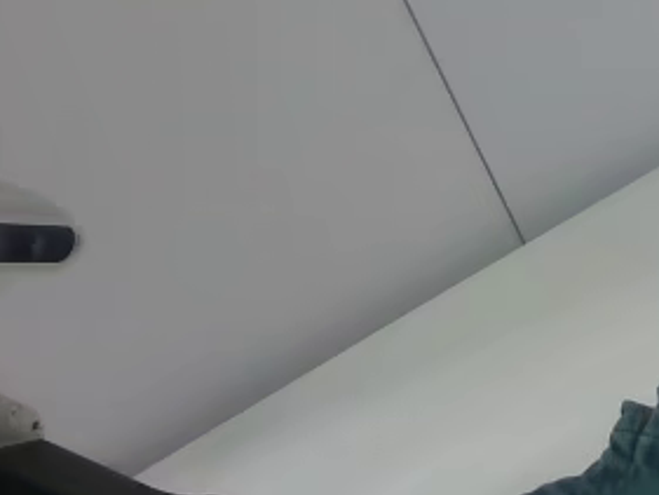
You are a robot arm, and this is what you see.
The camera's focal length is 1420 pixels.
depth to point (613, 397)	64 centimetres
Euclidean distance point (144, 64) to point (130, 226)	10 centimetres
point (336, 195) ↔ point (613, 397) distance	31 centimetres
measured depth of point (69, 111)	86 centimetres
estimated depth of point (336, 195)	91 centimetres
d(point (301, 287), point (195, 153))	11 centimetres
